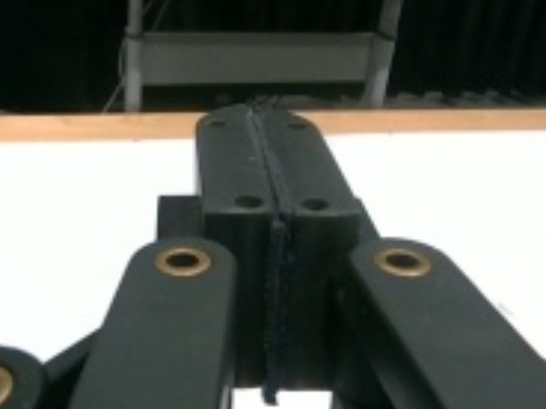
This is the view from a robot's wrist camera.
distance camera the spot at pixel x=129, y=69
About 6.1 ft from the camera.
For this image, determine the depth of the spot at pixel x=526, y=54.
8.5 ft, roughly.
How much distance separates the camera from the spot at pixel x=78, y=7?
The camera is 6.5 ft from the spot at pixel x=78, y=7.
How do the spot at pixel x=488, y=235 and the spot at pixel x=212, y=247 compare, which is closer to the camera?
I'd say the spot at pixel x=212, y=247.
